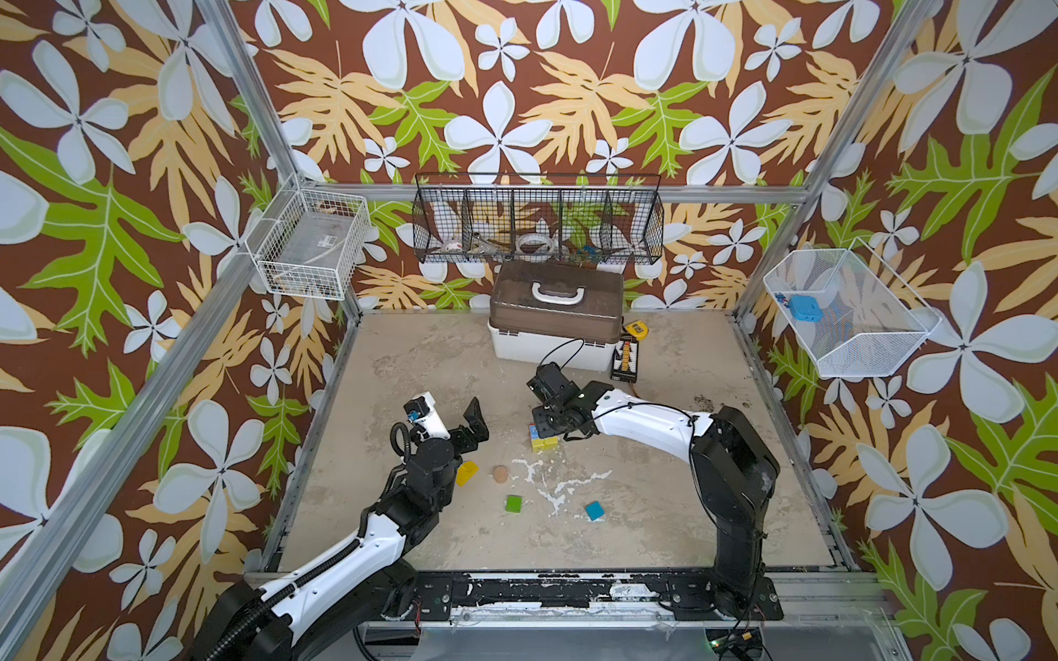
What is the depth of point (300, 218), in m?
0.923
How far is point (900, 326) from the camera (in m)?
0.720
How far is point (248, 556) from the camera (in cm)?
79.3
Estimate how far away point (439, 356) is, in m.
1.123
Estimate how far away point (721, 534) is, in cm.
58.6
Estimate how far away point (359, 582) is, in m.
0.538
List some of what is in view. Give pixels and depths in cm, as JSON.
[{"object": "green cube block", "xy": [513, 503], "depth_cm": 87.1}, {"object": "teal cube block", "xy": [595, 510], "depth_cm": 86.3}, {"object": "black battery holder", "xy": [625, 357], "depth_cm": 110.3}, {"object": "blue object in basket", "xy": [805, 308], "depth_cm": 87.0}, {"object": "white mesh basket", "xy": [871, 322], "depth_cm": 79.2}, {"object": "white wire basket", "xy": [313, 243], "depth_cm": 87.3}]
